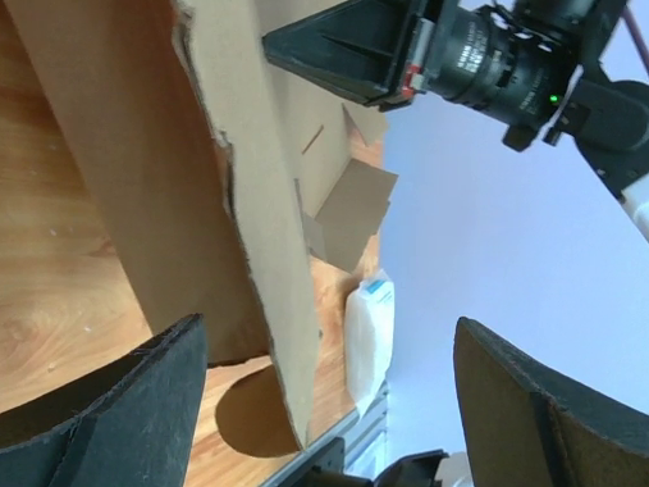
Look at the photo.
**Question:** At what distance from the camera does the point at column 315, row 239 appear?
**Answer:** 51.8 cm or so.

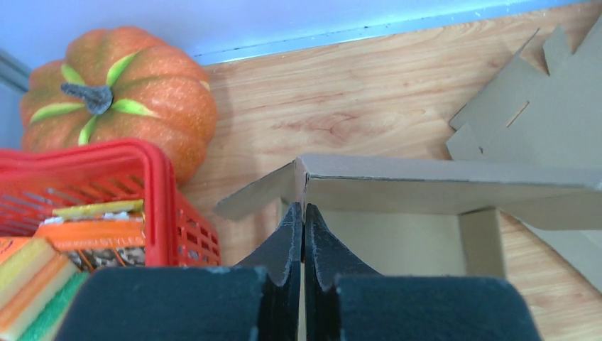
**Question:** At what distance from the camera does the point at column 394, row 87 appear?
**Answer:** 48.4 cm or so.

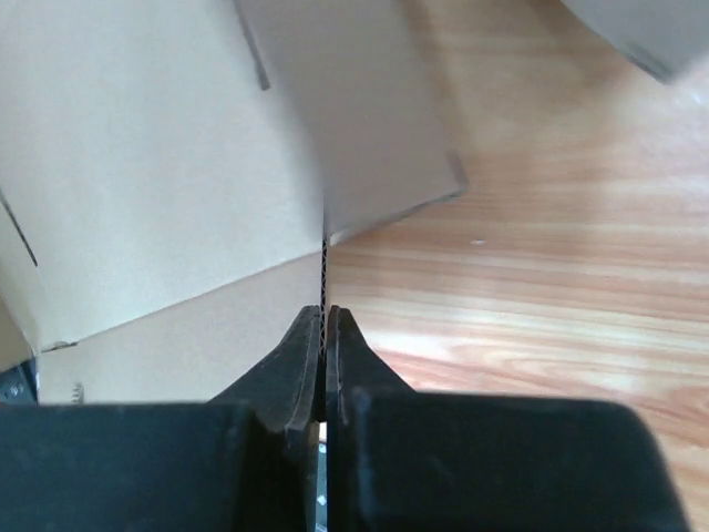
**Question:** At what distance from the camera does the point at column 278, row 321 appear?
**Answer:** 23.4 cm or so.

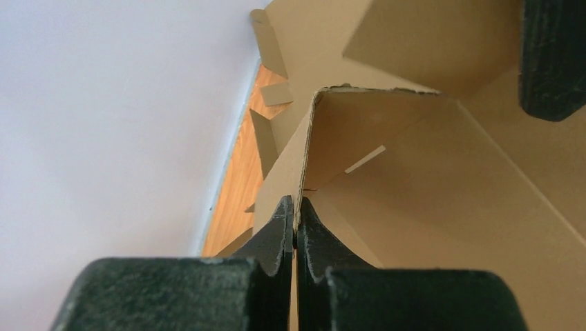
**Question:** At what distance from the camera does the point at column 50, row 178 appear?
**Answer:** 45.6 cm or so.

